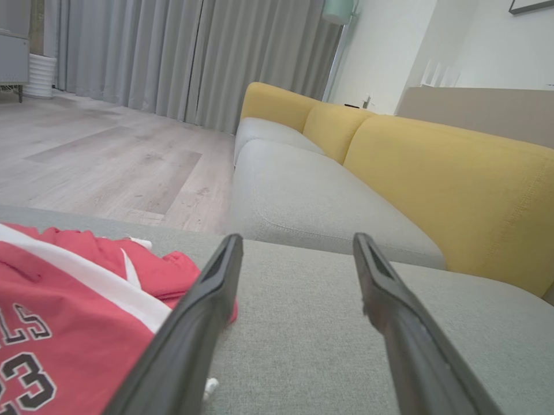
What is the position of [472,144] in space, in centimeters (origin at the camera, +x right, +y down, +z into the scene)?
(59.7, -19.4, 81.8)

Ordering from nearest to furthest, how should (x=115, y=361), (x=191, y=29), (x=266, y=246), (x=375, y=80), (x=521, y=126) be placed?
(x=115, y=361) < (x=266, y=246) < (x=521, y=126) < (x=375, y=80) < (x=191, y=29)

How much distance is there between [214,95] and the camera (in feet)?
11.252

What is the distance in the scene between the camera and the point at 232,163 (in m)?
2.271

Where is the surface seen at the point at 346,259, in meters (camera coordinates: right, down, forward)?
(0.119, 0.088, 0.469)

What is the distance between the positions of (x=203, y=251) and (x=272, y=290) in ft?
0.375

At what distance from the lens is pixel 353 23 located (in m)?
3.015

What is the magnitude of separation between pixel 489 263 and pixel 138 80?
3.679m

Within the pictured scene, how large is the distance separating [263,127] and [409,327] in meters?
2.168

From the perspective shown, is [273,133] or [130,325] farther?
[273,133]

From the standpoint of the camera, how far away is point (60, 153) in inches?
61.04

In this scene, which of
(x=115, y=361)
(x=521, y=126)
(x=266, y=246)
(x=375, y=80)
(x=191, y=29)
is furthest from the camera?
(x=191, y=29)

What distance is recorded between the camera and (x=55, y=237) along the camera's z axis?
9.81 inches

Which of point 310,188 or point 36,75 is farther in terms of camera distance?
point 36,75

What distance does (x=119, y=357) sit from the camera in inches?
6.69

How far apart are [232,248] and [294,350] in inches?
7.57

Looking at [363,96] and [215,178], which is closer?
[215,178]

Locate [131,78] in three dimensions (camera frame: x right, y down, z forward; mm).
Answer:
(-1601, -1430, 3257)

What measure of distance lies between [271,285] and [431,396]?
288 millimetres

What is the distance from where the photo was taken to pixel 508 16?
4.626 ft

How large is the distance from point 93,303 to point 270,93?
277.8 cm

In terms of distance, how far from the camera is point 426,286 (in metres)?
0.429

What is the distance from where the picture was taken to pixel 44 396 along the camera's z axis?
14.7cm
